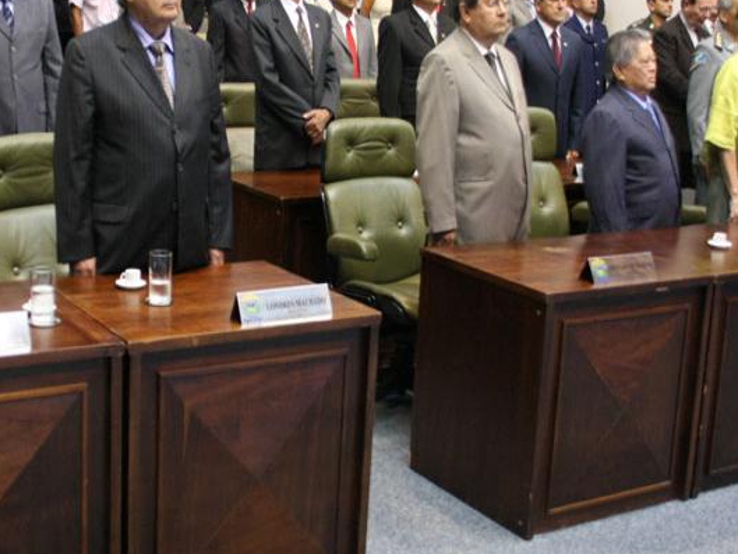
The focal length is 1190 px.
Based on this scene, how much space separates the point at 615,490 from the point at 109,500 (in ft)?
5.09

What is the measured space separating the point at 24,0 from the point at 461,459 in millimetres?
2325

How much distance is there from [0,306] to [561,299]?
1.39 m

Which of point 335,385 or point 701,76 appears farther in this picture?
point 701,76

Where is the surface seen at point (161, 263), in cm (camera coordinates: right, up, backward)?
(-46, 3, -262)

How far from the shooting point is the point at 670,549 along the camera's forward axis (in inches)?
127

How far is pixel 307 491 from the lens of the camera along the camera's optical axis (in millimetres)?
2705

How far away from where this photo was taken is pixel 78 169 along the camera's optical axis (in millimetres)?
2944

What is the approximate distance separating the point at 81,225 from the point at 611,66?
1.90m

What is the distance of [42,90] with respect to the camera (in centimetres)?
433

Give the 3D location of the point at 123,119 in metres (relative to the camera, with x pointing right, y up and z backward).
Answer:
(-0.61, 0.39, -2.93)

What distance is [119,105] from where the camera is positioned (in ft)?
9.57

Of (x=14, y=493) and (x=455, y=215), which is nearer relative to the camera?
(x=14, y=493)

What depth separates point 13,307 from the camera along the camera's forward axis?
2.55 metres

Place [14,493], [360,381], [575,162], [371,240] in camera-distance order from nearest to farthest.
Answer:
[14,493]
[360,381]
[371,240]
[575,162]

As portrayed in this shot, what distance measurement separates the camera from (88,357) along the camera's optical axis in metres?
2.34

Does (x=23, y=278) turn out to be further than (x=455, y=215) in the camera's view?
No

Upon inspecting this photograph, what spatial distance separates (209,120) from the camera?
10.3ft

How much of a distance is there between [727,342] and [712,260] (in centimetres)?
25

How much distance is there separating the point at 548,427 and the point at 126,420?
122cm

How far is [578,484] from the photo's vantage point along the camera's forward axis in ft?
10.8

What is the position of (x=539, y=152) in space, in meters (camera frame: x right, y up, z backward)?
(0.73, 0.54, -5.24)

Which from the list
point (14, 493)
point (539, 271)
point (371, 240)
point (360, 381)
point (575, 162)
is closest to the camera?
point (14, 493)
